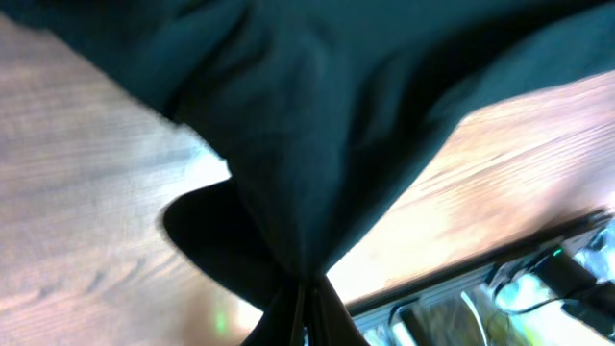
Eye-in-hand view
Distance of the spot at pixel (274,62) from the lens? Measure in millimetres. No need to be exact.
approx. 187 millimeters

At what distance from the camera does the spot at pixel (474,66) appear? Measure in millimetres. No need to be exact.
approx. 243 millimeters

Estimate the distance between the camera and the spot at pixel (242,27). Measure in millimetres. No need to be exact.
approx. 174 millimeters

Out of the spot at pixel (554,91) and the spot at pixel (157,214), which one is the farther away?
the spot at pixel (554,91)

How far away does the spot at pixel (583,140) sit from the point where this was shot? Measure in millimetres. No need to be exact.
approx. 374 millimeters

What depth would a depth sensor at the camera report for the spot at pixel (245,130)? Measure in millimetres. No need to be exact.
approx. 192 millimeters

